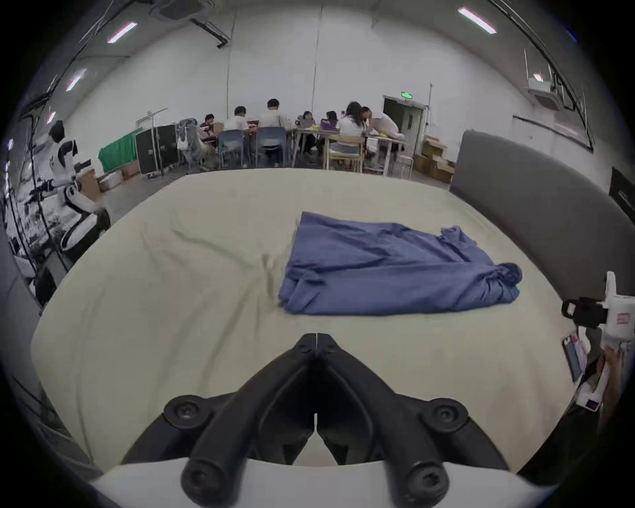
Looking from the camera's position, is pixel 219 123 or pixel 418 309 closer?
pixel 418 309

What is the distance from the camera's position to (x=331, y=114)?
3449 mm

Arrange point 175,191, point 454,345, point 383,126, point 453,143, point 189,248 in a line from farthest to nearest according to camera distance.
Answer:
point 453,143, point 383,126, point 175,191, point 189,248, point 454,345

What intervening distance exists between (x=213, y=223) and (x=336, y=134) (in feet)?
8.131

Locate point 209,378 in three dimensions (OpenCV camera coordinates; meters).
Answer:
(-0.151, 0.173, 0.197)

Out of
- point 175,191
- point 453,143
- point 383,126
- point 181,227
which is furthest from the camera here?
point 453,143

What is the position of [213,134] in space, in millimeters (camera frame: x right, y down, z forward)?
(-2138, -2490, 2967)

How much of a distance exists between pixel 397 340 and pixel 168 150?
5798 mm

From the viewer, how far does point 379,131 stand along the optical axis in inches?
114.12

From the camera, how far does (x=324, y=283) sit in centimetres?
35.9

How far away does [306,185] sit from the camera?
84.2 centimetres

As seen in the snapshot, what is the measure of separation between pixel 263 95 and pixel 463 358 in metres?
6.228

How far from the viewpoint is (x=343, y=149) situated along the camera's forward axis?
2.441 m

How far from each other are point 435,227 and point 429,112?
21.119 feet

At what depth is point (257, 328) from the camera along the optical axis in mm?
274

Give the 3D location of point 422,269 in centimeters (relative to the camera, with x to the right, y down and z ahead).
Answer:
(23.9, 3.2, 38.5)

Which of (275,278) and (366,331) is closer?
(366,331)

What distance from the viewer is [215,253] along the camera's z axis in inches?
16.21

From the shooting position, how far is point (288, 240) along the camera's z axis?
18.52 inches

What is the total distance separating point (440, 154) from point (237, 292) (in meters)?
6.550

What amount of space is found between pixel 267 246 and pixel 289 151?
2969mm

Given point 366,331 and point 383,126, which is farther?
point 383,126

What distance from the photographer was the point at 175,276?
1.117ft
